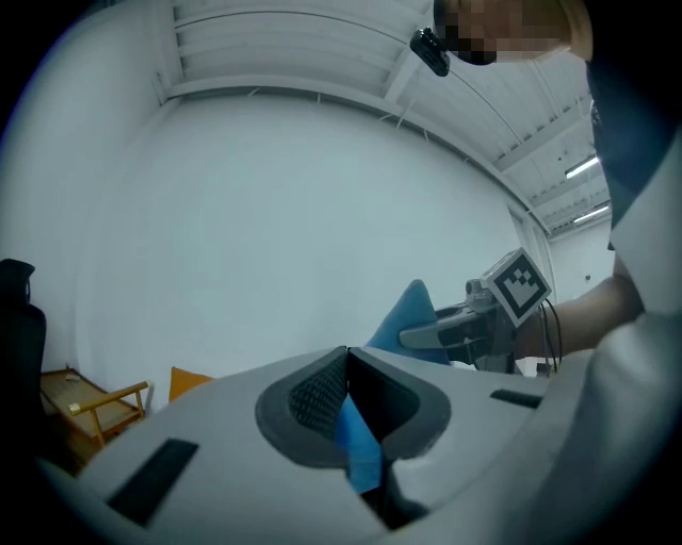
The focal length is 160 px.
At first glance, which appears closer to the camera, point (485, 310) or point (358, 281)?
point (485, 310)

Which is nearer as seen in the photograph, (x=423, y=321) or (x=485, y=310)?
(x=485, y=310)

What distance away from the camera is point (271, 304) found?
0.564 metres

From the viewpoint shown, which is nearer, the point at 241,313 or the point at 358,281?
the point at 241,313

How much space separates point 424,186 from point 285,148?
0.953m

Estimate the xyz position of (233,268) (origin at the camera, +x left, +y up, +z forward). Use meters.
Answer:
(0.423, 0.005, 0.552)

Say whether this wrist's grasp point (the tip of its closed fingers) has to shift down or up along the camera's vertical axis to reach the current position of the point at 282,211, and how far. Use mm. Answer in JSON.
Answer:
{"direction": "up", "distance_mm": 314}

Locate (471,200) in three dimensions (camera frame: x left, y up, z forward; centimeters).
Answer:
(-120.1, 65.5, 121.9)

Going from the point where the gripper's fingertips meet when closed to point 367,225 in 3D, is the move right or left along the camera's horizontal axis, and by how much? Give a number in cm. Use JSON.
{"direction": "right", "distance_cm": 10.7}

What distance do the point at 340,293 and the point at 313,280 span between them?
0.120 meters

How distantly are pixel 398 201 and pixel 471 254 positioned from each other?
690mm

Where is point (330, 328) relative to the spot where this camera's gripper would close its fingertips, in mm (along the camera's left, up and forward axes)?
(59, -175, 496)

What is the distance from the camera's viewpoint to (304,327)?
57.8 centimetres

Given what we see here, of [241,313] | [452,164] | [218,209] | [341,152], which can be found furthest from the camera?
[452,164]

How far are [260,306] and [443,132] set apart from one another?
2.062 m

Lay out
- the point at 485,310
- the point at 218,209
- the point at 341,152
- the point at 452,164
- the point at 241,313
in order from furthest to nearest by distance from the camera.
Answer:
1. the point at 452,164
2. the point at 341,152
3. the point at 218,209
4. the point at 241,313
5. the point at 485,310

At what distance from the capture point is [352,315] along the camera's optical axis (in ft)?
2.113

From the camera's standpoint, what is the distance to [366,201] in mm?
815

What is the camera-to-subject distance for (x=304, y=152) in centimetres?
78.5

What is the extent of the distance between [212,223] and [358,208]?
0.682m

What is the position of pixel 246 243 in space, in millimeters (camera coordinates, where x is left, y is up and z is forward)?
(392, 108, 590)

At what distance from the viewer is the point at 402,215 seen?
2.855ft

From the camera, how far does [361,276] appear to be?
0.702 metres

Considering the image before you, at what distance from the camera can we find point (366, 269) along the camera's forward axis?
716 millimetres

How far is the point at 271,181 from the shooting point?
68.5 cm

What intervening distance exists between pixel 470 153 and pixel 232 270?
2435 millimetres

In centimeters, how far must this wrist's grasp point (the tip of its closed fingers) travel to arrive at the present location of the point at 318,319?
52.1
